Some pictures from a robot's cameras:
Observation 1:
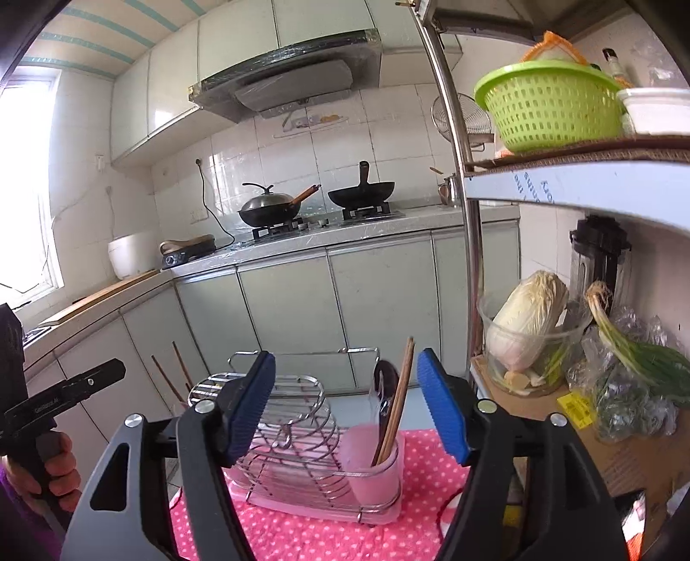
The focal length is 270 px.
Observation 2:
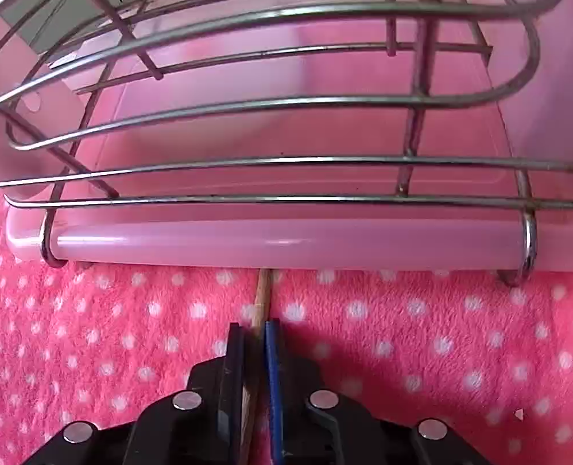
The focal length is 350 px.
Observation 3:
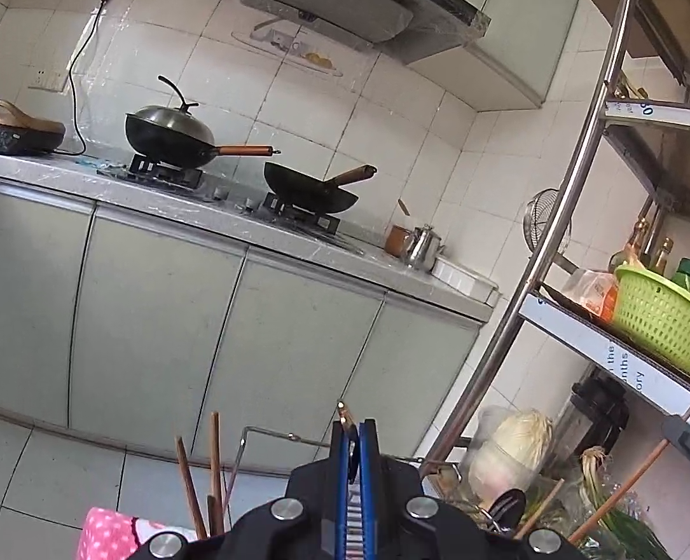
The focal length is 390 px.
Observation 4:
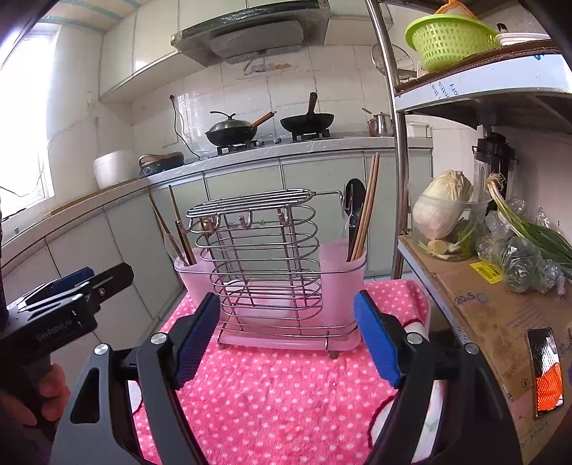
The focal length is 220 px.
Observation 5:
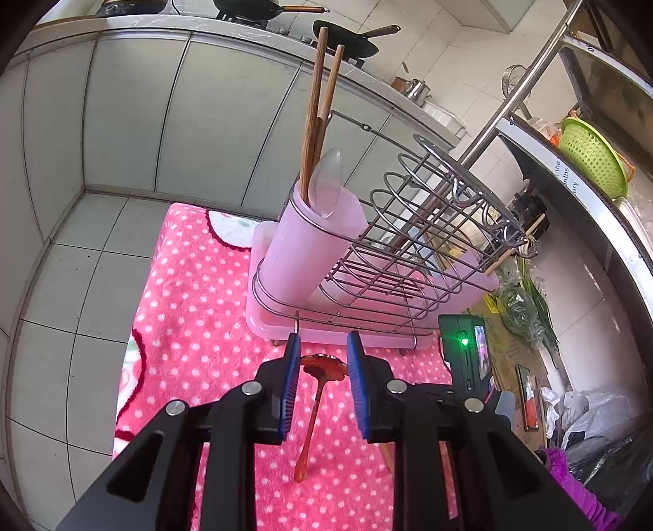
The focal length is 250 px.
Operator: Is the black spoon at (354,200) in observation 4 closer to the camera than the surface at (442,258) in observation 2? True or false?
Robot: false
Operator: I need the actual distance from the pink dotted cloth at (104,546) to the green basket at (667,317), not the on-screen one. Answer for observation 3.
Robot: ~28.0 inches
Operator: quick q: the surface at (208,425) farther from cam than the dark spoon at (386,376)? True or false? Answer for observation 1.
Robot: false
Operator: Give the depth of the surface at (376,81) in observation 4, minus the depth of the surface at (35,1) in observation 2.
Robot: 22.5 inches
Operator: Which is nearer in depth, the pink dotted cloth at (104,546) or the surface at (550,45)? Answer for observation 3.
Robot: the pink dotted cloth at (104,546)
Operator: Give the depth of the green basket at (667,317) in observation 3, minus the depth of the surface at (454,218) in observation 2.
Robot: 10.7 inches
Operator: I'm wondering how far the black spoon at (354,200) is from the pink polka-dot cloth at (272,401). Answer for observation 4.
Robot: ~11.4 inches
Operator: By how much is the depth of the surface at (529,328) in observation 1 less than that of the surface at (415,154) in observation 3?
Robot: 47.6 inches
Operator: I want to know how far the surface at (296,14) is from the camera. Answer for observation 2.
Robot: ~1.7 inches
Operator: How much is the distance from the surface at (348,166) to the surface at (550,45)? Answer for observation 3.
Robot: ~37.7 inches
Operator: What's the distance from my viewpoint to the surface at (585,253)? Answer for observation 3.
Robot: ~37.0 inches
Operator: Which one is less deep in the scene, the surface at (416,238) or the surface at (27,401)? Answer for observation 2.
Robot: the surface at (416,238)
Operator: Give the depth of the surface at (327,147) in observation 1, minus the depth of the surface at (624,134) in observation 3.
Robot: 31.3 inches
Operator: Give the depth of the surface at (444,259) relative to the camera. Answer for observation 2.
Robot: ~3.8 inches
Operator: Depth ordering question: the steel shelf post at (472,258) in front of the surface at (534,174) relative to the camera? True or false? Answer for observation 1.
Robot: false
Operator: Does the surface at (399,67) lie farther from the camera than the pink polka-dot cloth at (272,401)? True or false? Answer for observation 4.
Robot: true
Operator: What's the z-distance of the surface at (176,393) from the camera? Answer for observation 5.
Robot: ~7.0 inches
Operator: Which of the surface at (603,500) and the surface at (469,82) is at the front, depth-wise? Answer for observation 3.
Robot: the surface at (603,500)
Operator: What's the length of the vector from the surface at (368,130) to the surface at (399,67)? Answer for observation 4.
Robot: ~38.7 inches
